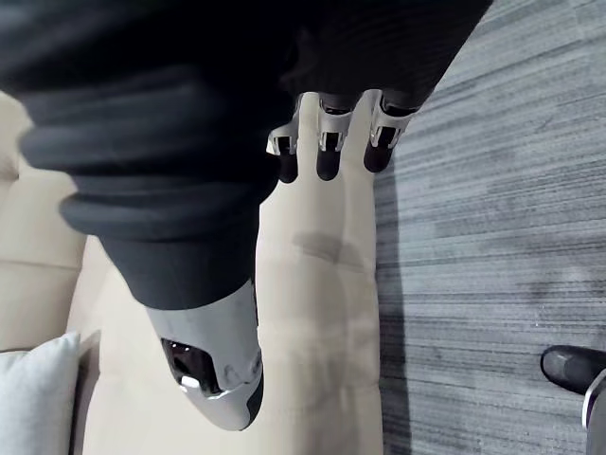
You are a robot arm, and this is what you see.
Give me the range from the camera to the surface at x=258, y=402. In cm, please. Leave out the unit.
8.3
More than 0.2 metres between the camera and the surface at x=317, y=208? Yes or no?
Yes.
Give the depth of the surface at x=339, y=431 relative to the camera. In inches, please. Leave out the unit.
13.7
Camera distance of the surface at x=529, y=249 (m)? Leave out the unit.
0.520
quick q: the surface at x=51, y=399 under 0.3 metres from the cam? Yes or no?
No.
